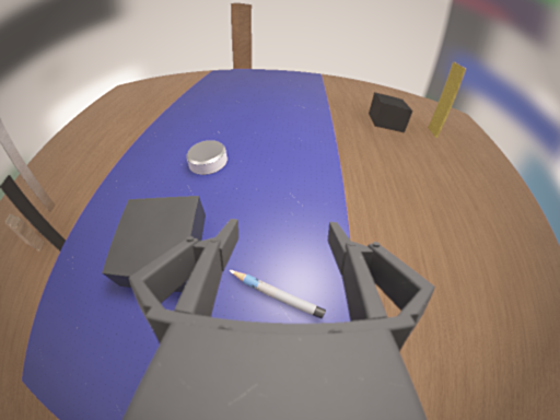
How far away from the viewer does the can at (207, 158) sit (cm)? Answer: The camera is 41.5cm from the can at (207, 158).
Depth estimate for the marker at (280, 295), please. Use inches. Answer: The camera is 10.8in from the marker at (280, 295).
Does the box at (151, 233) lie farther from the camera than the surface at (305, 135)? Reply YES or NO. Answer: NO
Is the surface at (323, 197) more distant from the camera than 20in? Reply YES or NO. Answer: NO
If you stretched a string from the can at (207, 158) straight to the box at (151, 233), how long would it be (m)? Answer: approx 0.197m
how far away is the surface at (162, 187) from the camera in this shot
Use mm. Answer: About 409mm from the camera.
